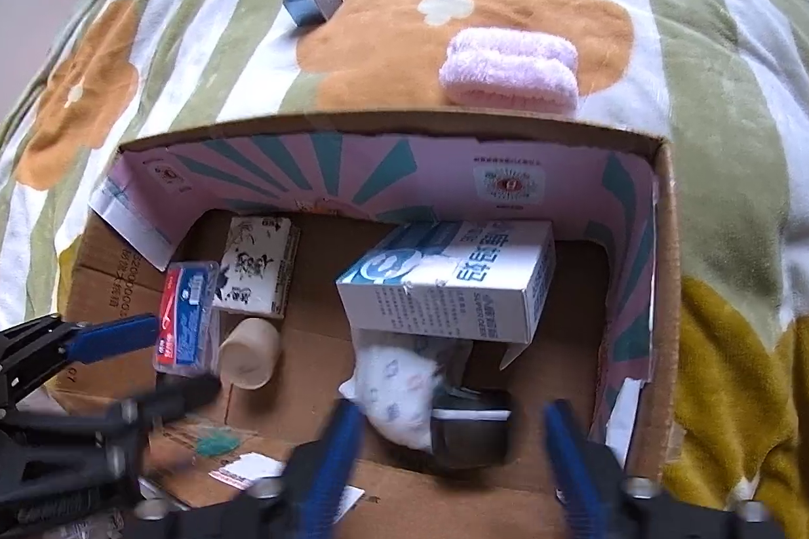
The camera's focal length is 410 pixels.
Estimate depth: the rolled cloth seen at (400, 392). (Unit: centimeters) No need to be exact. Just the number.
17

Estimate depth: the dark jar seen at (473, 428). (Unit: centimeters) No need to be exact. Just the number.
16

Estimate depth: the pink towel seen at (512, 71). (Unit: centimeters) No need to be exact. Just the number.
19

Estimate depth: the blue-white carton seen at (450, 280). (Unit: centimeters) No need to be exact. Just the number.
15

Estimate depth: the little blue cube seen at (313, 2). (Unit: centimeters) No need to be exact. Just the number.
24

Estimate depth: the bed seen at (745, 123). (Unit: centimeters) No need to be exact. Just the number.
17

